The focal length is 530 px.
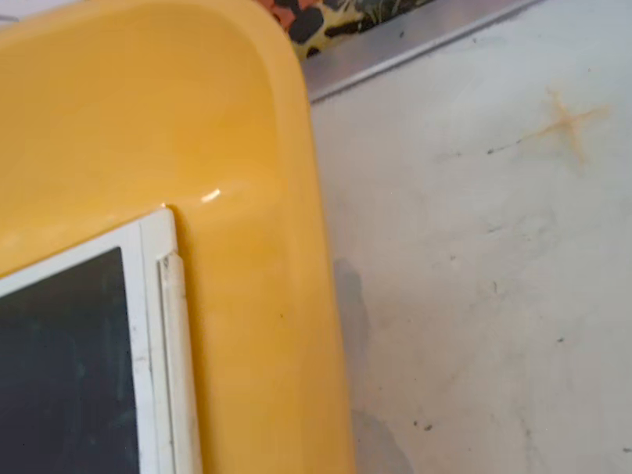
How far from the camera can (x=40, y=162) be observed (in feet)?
0.667

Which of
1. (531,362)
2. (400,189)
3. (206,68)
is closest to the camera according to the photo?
(531,362)

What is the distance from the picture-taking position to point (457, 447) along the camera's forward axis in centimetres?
14.9

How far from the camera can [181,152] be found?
0.202 metres

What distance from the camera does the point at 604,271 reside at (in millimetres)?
161

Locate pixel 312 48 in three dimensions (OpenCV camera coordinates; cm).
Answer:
(0.0, -7.6, 25.9)

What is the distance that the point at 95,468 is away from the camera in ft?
0.588

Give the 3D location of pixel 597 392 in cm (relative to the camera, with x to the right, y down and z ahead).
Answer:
(8.4, 4.3, 14.5)

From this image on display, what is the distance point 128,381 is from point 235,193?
0.075m

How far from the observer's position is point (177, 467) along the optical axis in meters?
0.171

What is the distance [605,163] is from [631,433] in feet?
0.279

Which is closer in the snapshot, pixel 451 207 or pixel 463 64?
pixel 451 207

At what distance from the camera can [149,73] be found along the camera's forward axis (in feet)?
0.595

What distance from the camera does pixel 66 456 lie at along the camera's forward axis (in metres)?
0.185

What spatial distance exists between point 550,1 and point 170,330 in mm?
185

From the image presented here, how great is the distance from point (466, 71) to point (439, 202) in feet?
0.178

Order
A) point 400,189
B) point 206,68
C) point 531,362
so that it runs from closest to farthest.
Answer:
1. point 531,362
2. point 206,68
3. point 400,189

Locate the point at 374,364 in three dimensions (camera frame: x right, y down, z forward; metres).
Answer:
(0.019, 0.040, 0.169)

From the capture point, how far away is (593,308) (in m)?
0.156

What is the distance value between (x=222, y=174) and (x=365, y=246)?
2.34 inches

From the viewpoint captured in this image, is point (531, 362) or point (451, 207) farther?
point (451, 207)

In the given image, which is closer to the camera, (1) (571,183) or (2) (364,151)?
(1) (571,183)

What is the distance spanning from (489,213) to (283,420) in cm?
9.6
